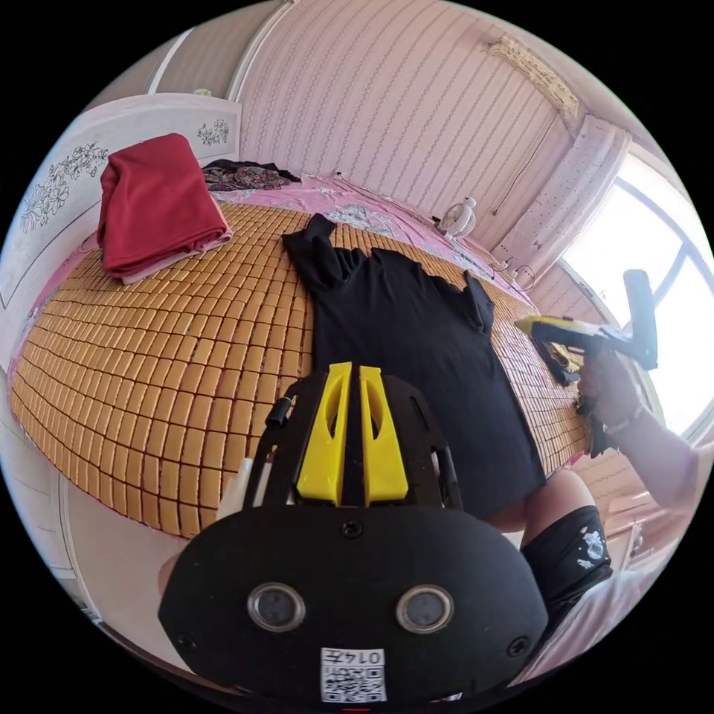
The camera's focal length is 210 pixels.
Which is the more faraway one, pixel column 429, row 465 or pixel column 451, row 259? Pixel column 451, row 259.
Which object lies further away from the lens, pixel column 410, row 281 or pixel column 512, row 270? Pixel column 512, row 270.
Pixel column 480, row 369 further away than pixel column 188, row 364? Yes.
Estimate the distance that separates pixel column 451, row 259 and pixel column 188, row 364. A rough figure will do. 991 millimeters.
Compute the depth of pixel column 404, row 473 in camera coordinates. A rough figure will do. 65 millimeters.
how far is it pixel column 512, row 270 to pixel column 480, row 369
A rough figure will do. 1194 millimeters.
